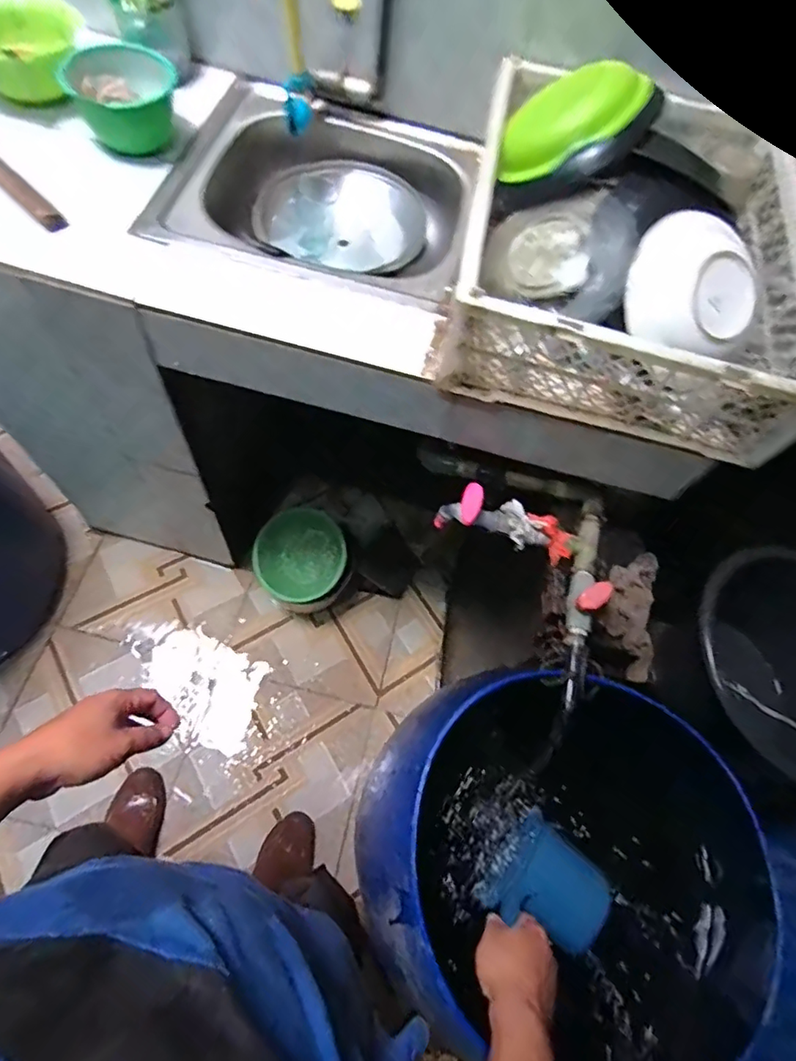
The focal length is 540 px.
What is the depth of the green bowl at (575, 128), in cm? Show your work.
Edges: (497, 181), (645, 74)
Real span ≈ 22.8 cm
Span in the image = √((645 − 497)² + (181 − 74)²) = 183 px
Depth = focal length × real span ÷ span in the image = 540 × 22.8 ÷ 183 = 67.3 cm
